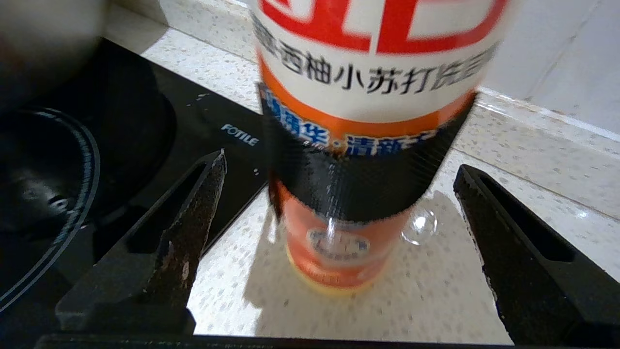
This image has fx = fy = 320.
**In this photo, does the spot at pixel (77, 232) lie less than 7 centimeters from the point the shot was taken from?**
No

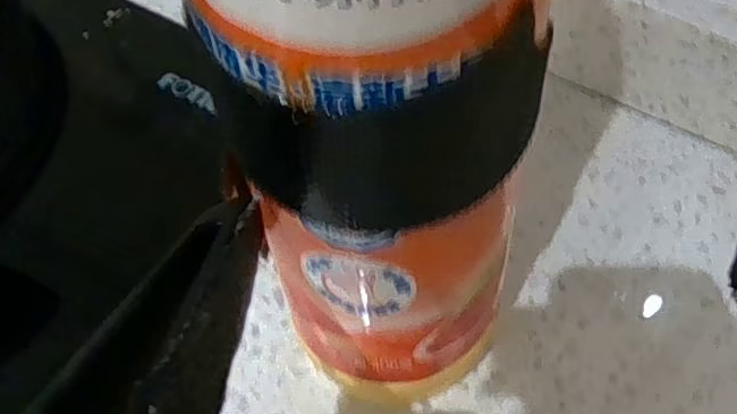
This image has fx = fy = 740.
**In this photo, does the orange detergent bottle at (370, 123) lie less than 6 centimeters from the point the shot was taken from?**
No

